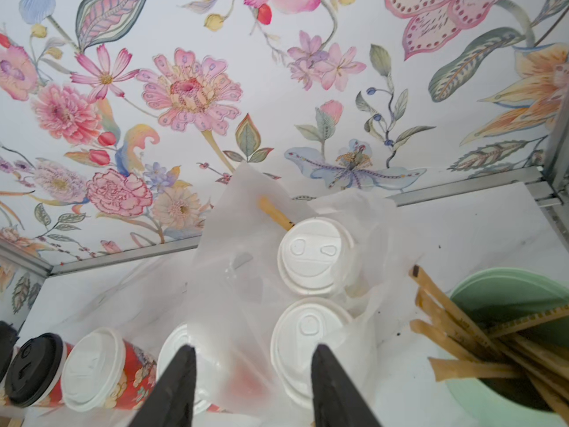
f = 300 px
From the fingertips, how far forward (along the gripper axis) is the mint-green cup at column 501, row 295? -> 154 mm along the approach axis.
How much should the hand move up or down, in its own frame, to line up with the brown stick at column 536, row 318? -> Move 116 mm down.
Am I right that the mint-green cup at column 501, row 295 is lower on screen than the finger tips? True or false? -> False.
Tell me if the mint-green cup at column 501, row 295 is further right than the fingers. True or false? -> True.
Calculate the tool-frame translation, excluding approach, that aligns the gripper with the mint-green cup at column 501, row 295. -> Shift 238 mm right and 119 mm down.
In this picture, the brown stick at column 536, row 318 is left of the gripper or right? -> It's right for the brown stick at column 536, row 318.
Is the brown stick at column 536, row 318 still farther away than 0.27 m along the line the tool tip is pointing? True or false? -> False.
